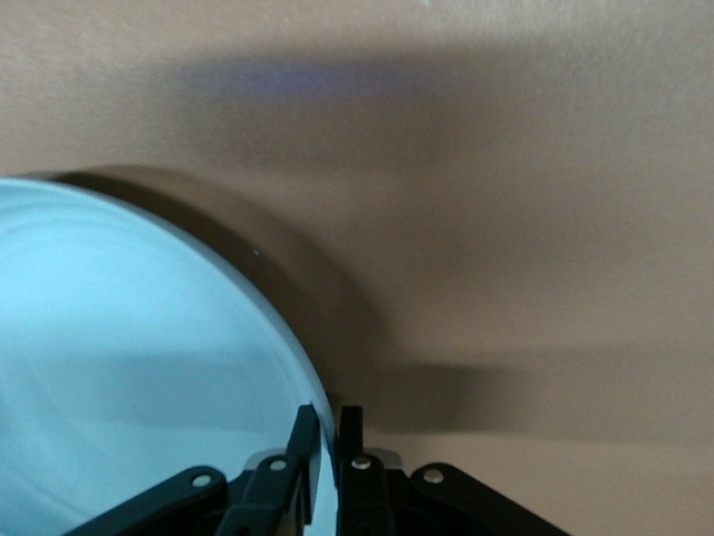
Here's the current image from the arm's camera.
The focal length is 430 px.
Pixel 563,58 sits 4.2 in from the camera.
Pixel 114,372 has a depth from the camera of 7.0 in.
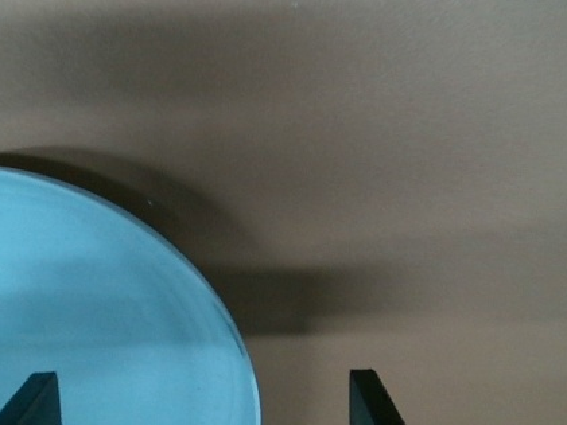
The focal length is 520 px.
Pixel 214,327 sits 8.2 in from the camera.
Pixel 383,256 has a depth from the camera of 8.0 in.
